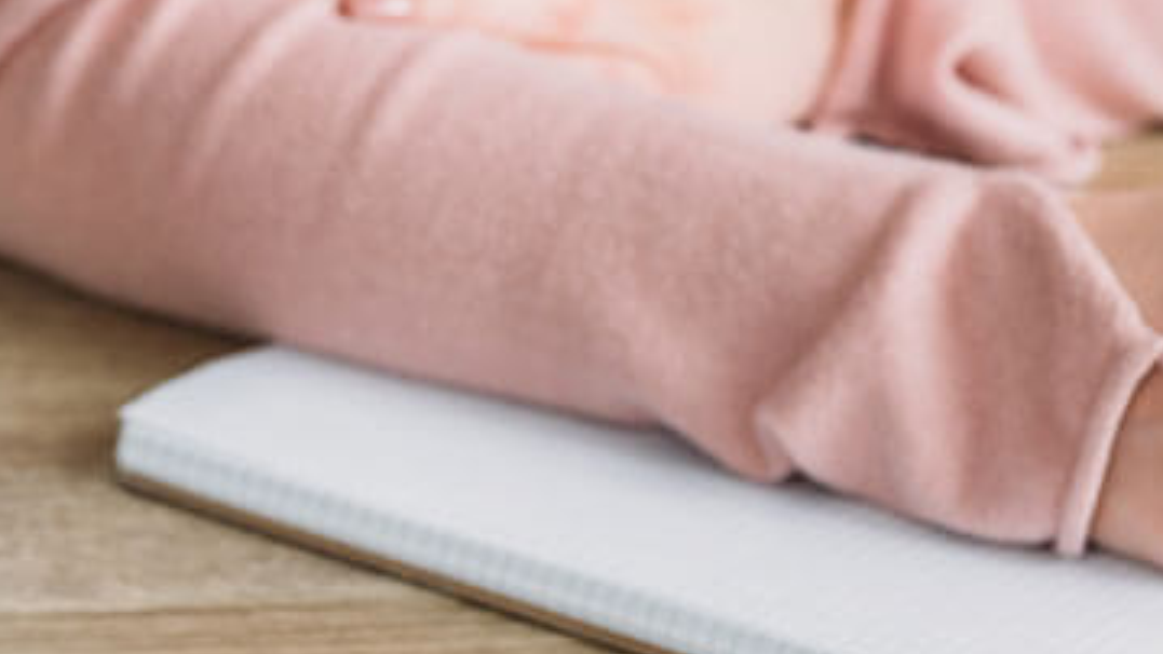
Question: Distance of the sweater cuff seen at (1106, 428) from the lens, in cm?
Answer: Approximately 131.8 cm.

